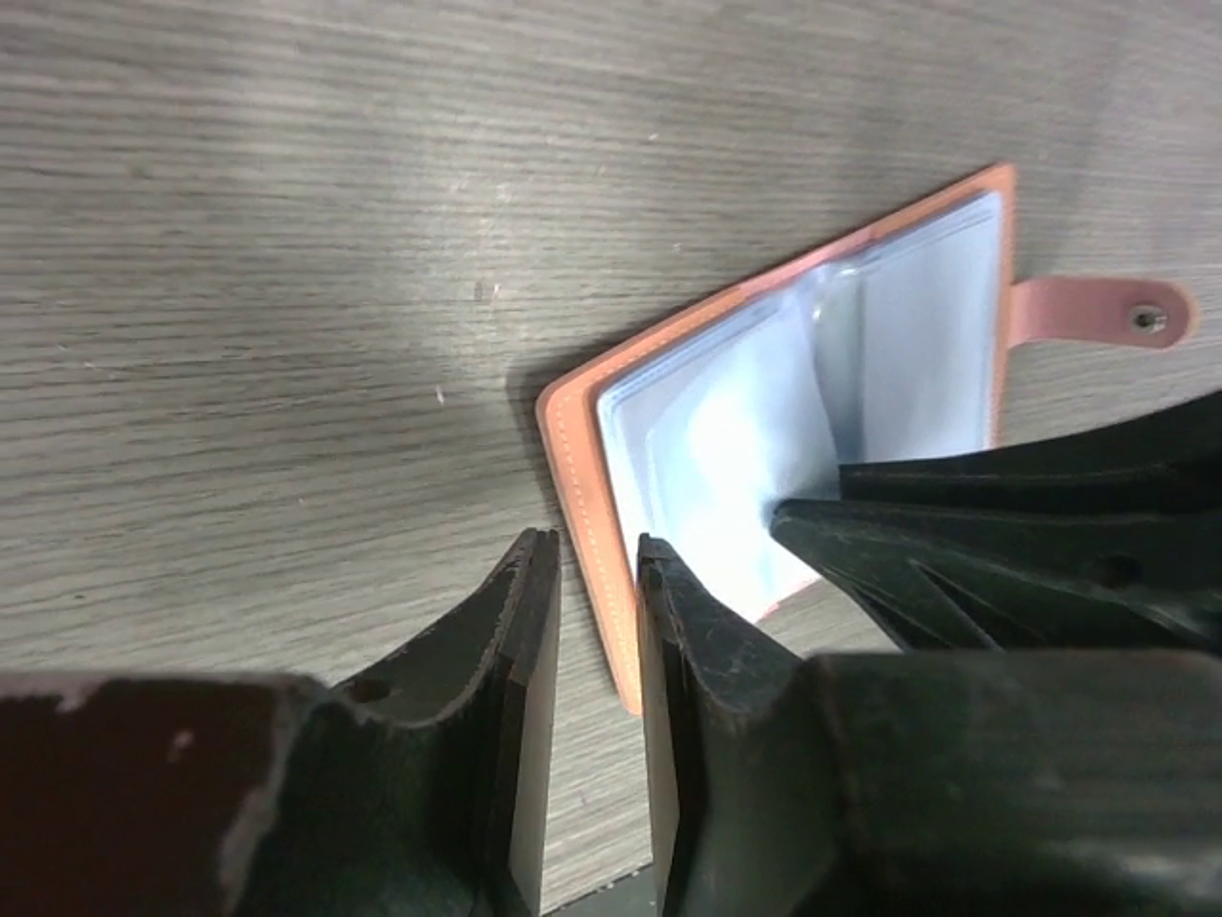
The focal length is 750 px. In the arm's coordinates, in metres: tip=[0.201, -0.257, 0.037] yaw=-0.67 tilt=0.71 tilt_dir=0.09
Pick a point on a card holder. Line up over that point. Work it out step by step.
Card holder: at (863, 352)
Going straight down, the gripper lands at: (536, 504)
Offset right in the picture ≈ 0.093 m
Offset up in the picture ≈ 0.024 m
Picture right, in the arm's axes = (cos(yaw), sin(yaw)) = (cos(-0.67), sin(-0.67)) = (0.784, -0.621)
Picture up, in the arm's axes = (-sin(yaw), cos(yaw)) = (0.621, 0.784)
Move = offset right × picture right + offset up × picture up = 0.093 × (0.784, -0.621) + 0.024 × (0.621, 0.784) = (0.088, -0.039) m
Goal = tip + move = (0.201, -0.257) + (0.088, -0.039) = (0.289, -0.296) m
Distance to move = √(0.088² + (-0.039)²) = 0.096 m
Lined up to begin with (within 0.02 m)? 0.096 ≥ 0.02, so no
